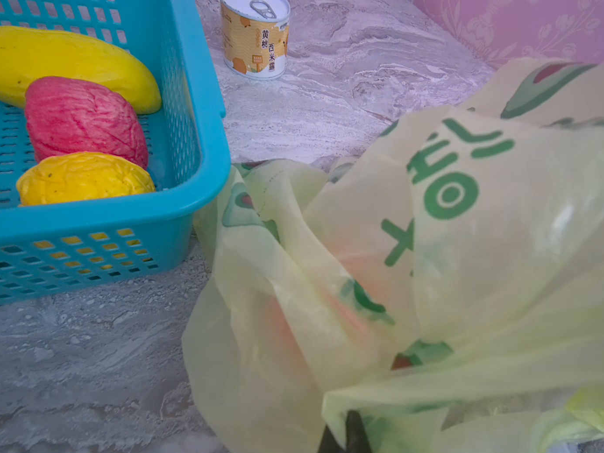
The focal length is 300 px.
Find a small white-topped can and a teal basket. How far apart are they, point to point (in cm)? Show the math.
Small white-topped can: at (254, 20), depth ≈ 30.8 cm
Teal basket: at (73, 254), depth ≈ 15.7 cm
Difference in the image plane ≈ 23.5 cm
Depth difference = 30.8 - 15.7 = 15.1 cm
Total distance = √(difference in the image plane² + depth difference²) = √(23.5² + 15.1²) = 27.9 cm
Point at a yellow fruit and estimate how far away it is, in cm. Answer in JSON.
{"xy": [82, 176], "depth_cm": 16.4}
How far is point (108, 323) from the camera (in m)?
0.192
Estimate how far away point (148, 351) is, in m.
0.190
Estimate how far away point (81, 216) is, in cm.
12.7
